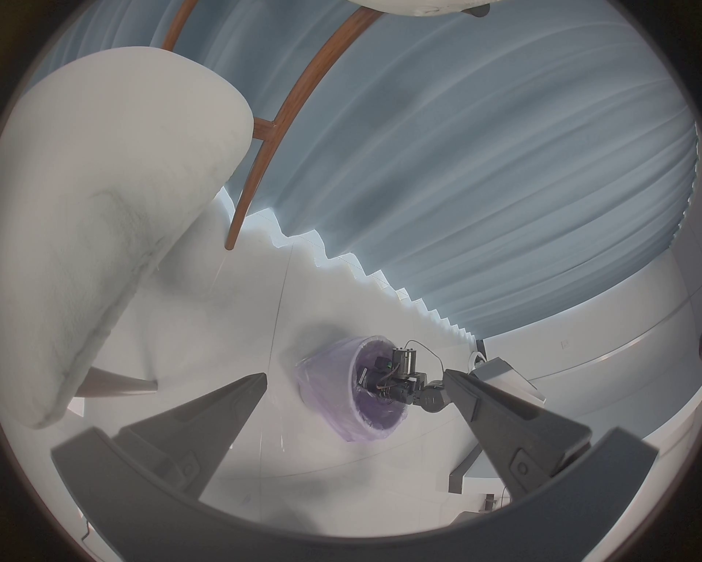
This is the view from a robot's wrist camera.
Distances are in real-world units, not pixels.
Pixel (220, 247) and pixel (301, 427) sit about 57.7 cm from each other.
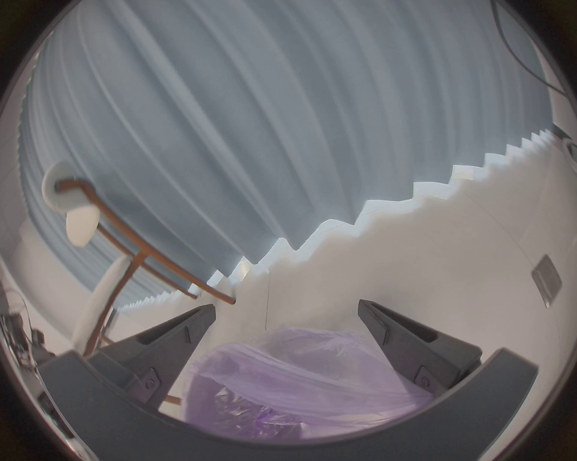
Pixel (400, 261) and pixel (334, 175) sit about 30.5 cm from each other.
